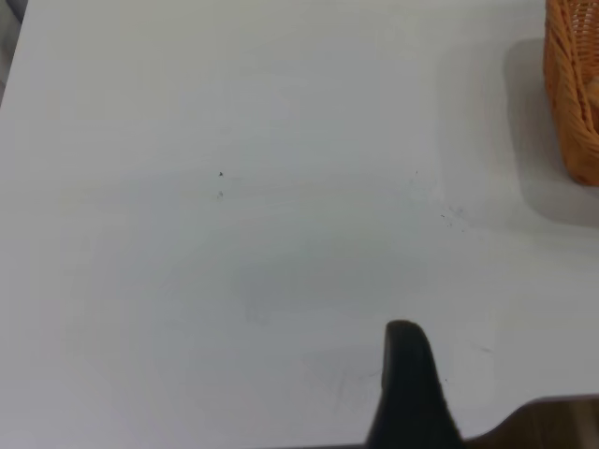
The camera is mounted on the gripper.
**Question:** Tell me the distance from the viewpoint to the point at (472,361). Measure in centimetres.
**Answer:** approx. 42.3 centimetres

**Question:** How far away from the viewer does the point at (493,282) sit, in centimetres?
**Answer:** approx. 45.0 centimetres

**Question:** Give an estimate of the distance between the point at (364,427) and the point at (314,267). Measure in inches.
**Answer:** approx. 5.0 inches

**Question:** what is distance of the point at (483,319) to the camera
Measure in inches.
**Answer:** approx. 17.2 inches

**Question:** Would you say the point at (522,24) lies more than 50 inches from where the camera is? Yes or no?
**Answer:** no

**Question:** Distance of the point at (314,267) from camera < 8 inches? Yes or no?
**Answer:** no

